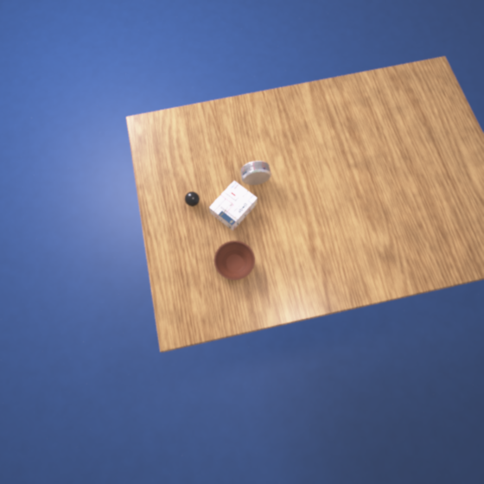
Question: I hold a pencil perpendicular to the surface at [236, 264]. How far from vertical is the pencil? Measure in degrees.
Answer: 0°

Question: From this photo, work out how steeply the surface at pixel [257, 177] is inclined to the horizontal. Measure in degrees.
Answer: 90°

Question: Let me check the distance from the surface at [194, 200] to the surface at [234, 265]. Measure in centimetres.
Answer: 21.8 cm

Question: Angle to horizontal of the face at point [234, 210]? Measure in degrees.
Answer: 0°

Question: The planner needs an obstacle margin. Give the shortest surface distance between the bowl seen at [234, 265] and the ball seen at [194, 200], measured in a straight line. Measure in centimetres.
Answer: 14.7 cm

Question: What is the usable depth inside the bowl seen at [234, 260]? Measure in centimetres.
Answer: 2.8 cm

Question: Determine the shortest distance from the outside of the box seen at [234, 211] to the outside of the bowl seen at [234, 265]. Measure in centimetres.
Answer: 4.1 cm

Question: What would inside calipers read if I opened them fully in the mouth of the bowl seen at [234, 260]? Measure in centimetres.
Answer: 10.1 cm

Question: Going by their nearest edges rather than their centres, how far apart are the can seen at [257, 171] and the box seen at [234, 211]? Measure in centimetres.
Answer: 1.6 cm

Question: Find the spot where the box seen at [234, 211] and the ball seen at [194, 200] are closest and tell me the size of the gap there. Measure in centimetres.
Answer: 4.1 cm

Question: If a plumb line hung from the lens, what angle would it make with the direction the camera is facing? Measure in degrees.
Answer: 19°

